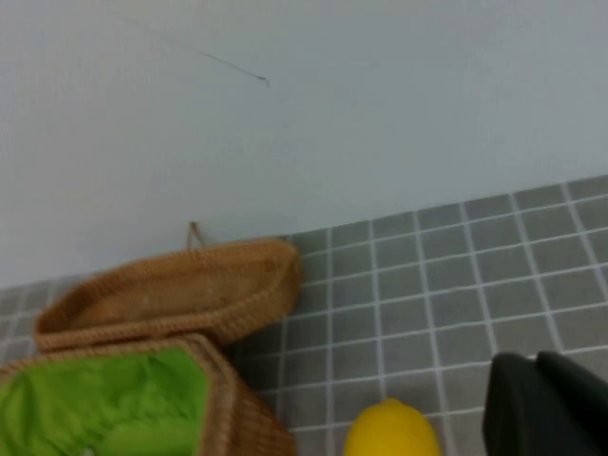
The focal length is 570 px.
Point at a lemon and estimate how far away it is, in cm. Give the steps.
Location: (391, 432)
Opposite edges: (351, 427), (432, 427)
Span in pixels = 432 - 351 = 81 px
True span ≈ 6.0 cm
Distance from the camera = focal length · true span / span in pixels = 570 · 6.0 / 81 = 42.2 cm
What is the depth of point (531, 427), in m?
0.087
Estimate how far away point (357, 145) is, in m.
0.581
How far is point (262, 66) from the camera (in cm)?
52.3
